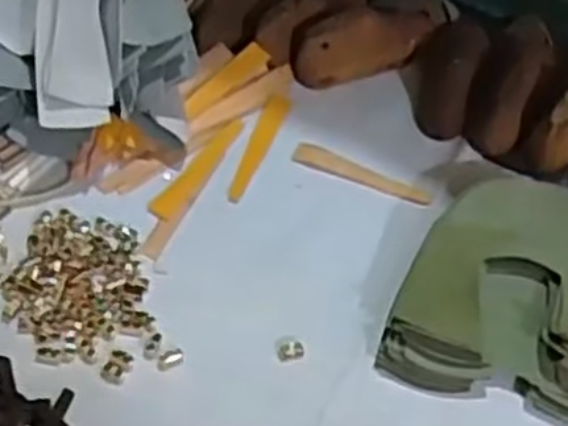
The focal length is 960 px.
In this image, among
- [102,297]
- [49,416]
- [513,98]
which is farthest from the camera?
[513,98]

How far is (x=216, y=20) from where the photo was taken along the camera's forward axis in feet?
2.672

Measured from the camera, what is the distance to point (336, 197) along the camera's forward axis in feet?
2.452

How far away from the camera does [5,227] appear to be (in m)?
0.696

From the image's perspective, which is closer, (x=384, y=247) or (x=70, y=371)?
(x=70, y=371)

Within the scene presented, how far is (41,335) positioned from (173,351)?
90 mm

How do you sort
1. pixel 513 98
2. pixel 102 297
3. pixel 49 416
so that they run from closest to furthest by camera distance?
pixel 49 416, pixel 102 297, pixel 513 98

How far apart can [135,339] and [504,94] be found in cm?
36.1

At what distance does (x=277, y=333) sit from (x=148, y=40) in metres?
0.232

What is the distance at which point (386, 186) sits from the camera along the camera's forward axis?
76.2cm

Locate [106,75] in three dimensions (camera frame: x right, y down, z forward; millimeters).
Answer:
(-131, -100, 706)

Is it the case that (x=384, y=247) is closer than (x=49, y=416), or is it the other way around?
(x=49, y=416)

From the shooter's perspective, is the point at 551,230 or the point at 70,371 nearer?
the point at 70,371

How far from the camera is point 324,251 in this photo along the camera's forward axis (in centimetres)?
71.5

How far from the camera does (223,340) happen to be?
0.659 m

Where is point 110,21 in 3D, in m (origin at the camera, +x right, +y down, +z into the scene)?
(-0.127, -0.140, 0.706)

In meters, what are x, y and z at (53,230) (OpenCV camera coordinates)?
(-0.168, 0.013, 0.699)

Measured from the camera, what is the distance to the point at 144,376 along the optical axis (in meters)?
0.638

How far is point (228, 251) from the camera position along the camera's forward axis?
70.7 centimetres

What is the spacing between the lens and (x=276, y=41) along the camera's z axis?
2.639 feet

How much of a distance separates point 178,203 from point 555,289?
0.283 m

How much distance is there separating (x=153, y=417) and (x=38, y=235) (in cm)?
16.5

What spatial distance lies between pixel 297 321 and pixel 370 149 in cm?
18.2
